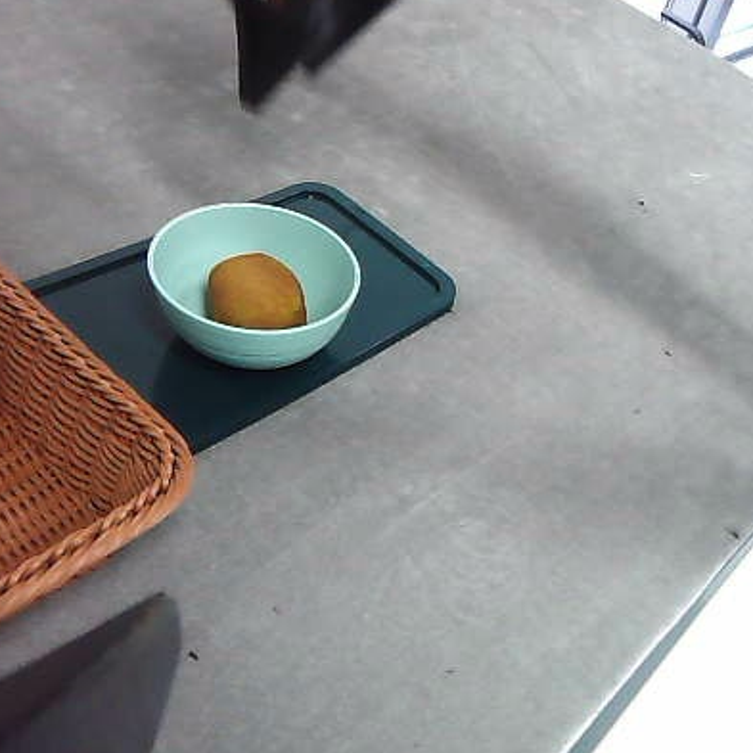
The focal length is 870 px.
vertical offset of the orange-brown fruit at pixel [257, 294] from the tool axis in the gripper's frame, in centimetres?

down 4.8 centimetres

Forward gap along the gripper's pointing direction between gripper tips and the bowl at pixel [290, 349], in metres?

roughly 0.378 metres

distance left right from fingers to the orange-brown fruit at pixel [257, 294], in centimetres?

left 14.8 centimetres

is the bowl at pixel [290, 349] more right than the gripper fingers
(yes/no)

no

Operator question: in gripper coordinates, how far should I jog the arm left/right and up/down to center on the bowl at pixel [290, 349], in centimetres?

left 12.6 centimetres / down 7.6 centimetres

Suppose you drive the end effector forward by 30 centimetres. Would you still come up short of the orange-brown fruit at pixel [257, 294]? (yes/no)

yes

